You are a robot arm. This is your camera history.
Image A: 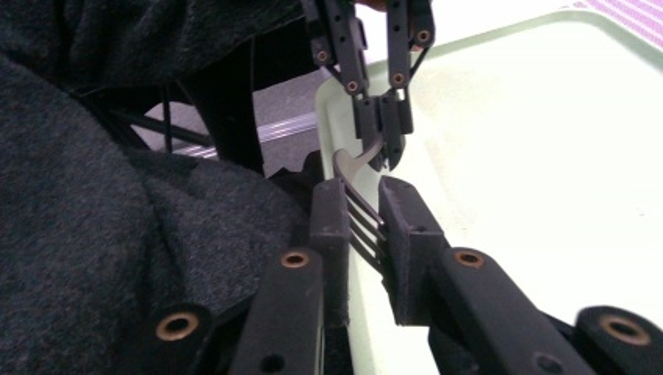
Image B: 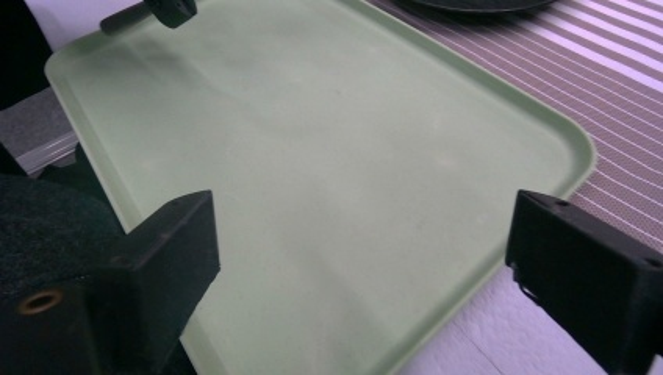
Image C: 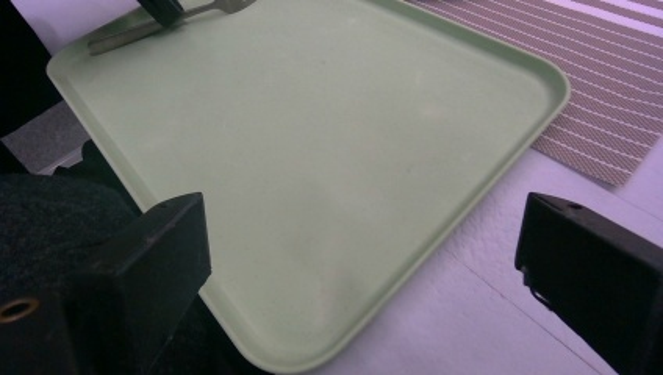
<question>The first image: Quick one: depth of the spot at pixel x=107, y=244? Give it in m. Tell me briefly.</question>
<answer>Its depth is about 0.190 meters.</answer>
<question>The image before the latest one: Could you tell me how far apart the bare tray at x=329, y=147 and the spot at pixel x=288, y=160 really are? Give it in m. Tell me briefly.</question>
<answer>Somewhere around 0.030 meters.</answer>
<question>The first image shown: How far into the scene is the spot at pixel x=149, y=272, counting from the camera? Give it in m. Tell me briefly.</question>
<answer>The depth is 0.207 meters.</answer>
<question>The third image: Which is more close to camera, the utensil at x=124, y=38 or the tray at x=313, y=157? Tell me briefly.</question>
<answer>It looks like the tray is nearer.</answer>
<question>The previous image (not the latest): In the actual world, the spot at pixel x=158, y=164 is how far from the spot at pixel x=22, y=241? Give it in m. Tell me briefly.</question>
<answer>It's about 0.086 meters.</answer>
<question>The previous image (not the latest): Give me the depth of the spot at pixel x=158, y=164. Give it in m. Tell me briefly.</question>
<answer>Its depth is about 0.241 meters.</answer>
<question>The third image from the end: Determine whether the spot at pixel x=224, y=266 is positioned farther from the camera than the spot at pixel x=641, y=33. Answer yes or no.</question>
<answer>No</answer>
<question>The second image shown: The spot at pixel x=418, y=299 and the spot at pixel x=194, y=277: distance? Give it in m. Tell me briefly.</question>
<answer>Around 0.131 meters.</answer>
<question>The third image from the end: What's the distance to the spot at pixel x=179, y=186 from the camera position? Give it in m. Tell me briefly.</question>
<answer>Roughly 0.299 meters.</answer>
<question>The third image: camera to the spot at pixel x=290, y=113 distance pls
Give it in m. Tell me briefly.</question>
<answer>0.257 meters from the camera.</answer>
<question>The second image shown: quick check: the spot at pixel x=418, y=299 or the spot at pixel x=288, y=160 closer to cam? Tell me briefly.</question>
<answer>the spot at pixel x=418, y=299</answer>
